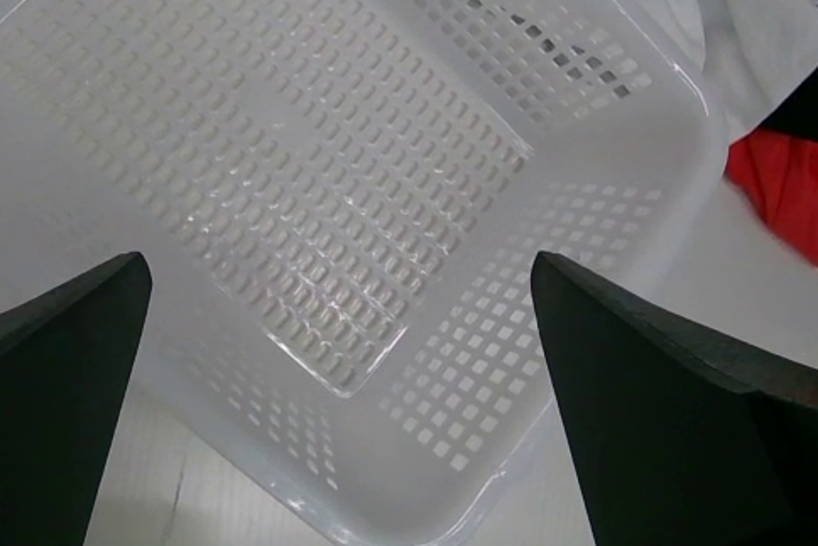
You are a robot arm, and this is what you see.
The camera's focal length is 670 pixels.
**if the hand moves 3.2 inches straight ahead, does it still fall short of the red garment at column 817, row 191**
yes

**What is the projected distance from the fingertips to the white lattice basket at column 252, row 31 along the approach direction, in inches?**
8.4 inches

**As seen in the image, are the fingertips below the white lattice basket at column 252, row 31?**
yes

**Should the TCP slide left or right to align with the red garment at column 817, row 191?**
right

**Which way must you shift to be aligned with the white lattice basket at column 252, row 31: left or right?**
left

